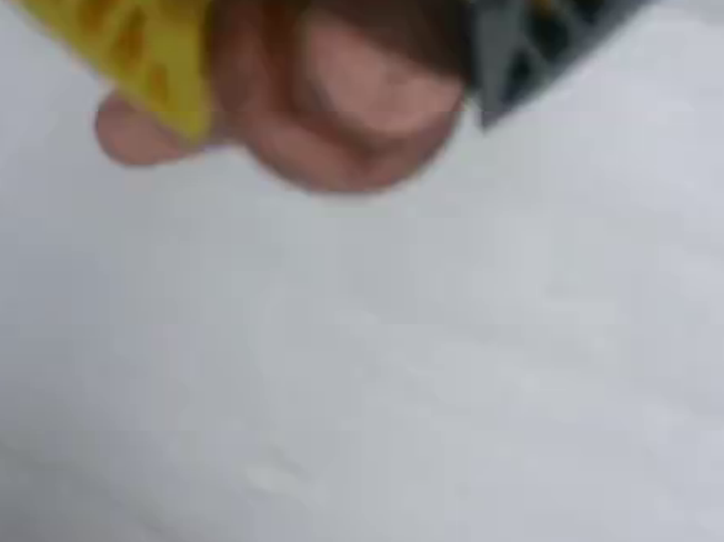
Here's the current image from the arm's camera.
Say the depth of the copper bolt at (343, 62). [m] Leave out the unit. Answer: 0.087
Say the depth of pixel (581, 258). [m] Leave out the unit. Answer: 0.238
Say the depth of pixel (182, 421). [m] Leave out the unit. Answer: 0.245
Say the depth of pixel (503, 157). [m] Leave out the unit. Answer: 0.234
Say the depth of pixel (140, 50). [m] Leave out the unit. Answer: 0.088
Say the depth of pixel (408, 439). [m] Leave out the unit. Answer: 0.247
